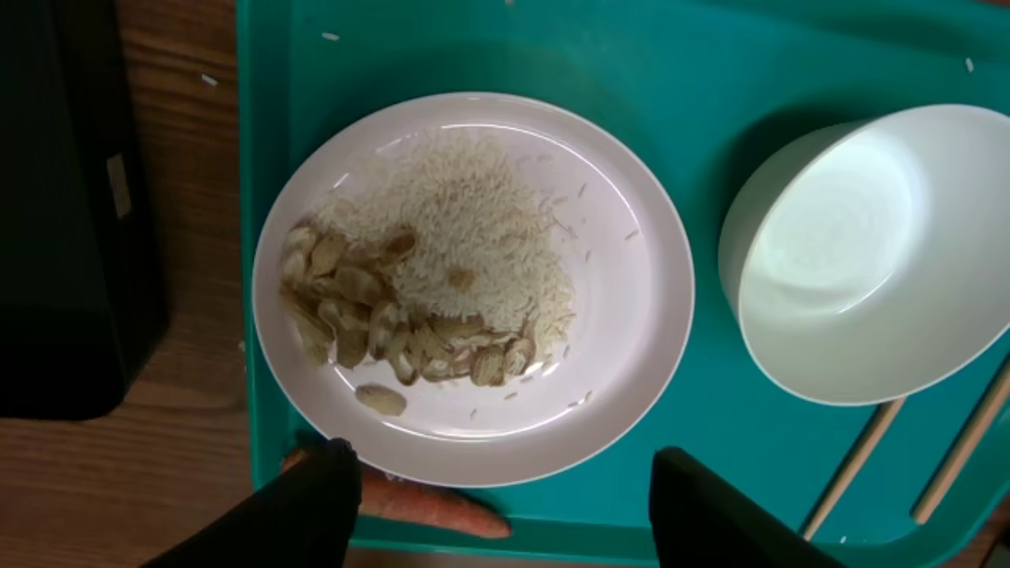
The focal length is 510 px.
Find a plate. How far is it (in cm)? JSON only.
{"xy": [475, 436], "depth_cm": 26.6}
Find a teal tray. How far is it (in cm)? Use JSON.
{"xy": [710, 78], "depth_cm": 20.4}
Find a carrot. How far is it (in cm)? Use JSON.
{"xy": [398, 499], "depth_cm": 26.1}
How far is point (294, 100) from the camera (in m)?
0.199
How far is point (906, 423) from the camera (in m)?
0.282
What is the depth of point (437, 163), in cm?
20.7
